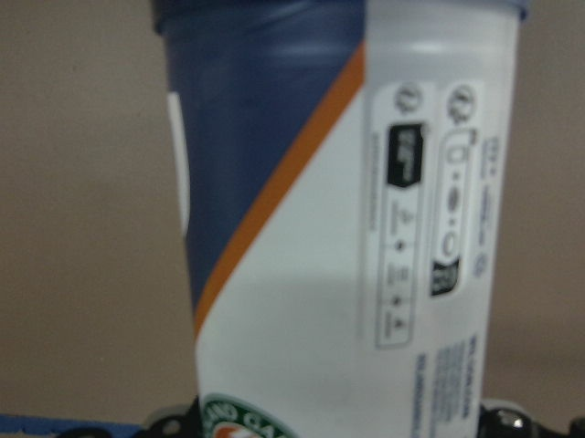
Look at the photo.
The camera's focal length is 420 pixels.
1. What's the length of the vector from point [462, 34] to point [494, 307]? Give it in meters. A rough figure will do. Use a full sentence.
The vector from point [462, 34] to point [494, 307] has a length of 0.13 meters.
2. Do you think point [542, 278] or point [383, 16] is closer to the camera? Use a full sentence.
Of point [383, 16] and point [542, 278], the one nearer the lens is point [383, 16].
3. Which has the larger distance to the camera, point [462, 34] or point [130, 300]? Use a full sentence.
Of point [462, 34] and point [130, 300], the one farther from the camera is point [130, 300].
